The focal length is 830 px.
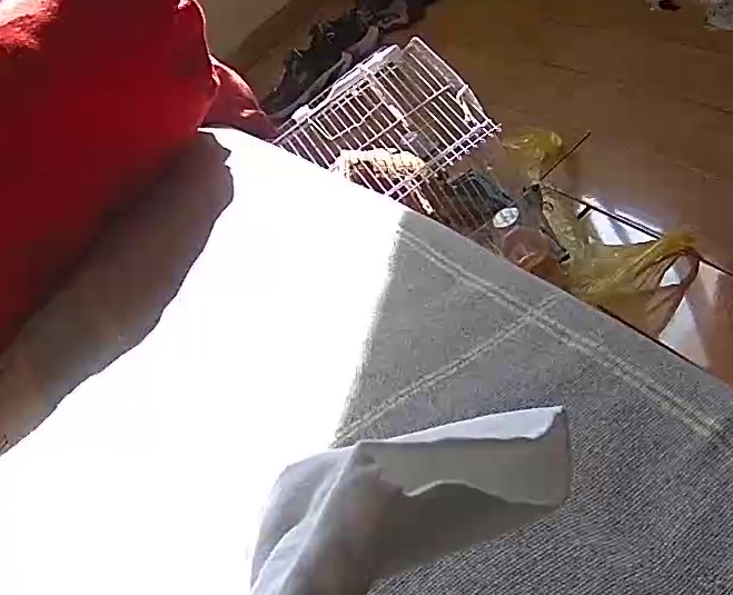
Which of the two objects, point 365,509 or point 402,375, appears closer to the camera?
point 365,509

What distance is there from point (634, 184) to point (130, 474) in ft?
2.993

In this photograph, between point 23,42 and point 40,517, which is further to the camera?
point 23,42

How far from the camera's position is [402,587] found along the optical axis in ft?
0.809

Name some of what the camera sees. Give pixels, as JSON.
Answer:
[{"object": "white wire cage", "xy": [394, 113]}]

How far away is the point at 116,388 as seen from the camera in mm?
431

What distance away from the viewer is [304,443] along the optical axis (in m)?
0.317

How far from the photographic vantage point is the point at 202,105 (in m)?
0.619

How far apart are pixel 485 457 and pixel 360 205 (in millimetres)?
379

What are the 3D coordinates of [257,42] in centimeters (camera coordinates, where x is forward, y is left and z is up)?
(218.5, 28.0, 70.1)

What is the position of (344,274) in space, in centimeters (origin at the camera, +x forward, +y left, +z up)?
(41.4, 1.1, 1.2)

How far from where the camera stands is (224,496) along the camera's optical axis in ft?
1.049

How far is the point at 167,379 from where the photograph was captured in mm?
407

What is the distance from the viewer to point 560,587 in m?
0.227

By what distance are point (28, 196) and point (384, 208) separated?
26.2 centimetres

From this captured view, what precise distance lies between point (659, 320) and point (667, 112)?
0.400 meters

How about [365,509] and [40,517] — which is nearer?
[365,509]

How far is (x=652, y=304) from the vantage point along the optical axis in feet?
3.118
